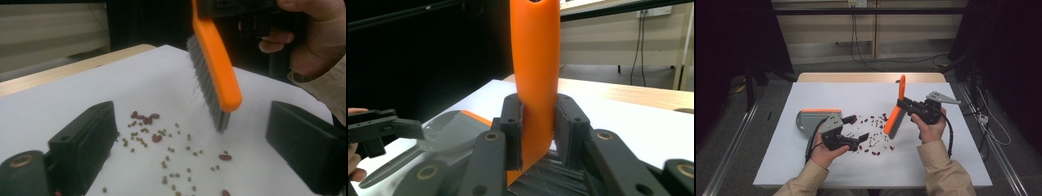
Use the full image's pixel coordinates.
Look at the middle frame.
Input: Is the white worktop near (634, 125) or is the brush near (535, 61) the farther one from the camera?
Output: the white worktop
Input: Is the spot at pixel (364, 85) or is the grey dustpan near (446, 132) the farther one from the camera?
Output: the spot at pixel (364, 85)
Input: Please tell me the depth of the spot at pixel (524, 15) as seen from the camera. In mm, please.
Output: 77mm
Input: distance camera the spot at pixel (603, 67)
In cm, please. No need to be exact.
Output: 188cm
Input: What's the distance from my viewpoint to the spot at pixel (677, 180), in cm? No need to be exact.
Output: 5cm
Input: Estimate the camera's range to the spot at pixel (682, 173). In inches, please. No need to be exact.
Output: 2in
